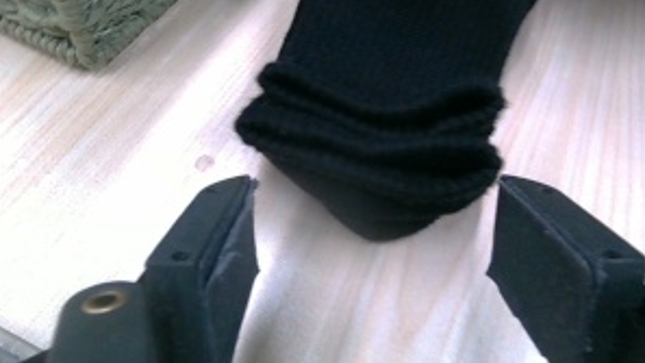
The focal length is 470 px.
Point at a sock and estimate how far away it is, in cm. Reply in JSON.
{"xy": [370, 120], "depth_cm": 14.5}
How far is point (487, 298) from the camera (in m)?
0.15
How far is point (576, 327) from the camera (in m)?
0.07
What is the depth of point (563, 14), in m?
0.23
